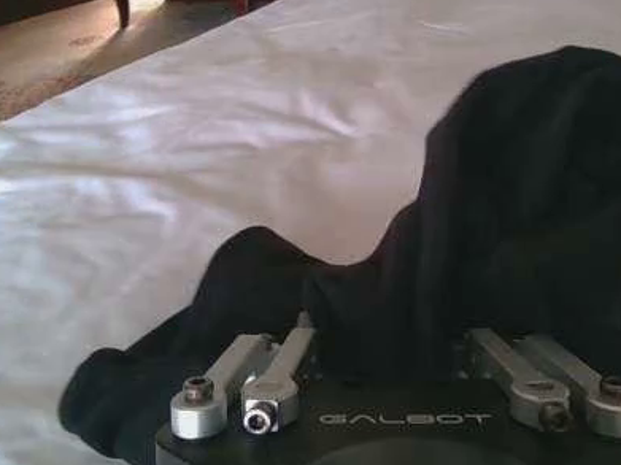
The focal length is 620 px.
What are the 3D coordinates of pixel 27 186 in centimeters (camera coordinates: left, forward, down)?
(22.3, 50.7, -3.7)

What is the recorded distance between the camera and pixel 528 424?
0.382ft

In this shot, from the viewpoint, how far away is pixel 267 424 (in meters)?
0.12

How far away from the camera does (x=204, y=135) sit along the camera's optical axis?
0.56 m

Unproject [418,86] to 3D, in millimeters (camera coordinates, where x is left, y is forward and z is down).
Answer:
(-107, 601, -144)

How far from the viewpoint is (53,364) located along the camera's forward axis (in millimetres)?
341

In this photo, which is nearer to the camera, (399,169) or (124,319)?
(124,319)

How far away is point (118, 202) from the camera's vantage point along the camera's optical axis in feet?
1.54

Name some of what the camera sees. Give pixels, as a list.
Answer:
- rounded peak (551, 194)

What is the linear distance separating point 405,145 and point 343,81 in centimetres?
15.4

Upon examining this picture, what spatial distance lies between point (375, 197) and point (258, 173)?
10.2 cm

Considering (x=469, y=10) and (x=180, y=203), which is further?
(x=469, y=10)

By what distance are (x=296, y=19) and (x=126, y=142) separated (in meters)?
0.42

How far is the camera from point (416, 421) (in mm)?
118

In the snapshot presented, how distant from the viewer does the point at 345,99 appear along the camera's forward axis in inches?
23.49

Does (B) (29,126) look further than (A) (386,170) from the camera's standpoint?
Yes

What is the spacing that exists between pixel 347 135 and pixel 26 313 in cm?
28.7

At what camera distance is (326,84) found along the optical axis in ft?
2.05
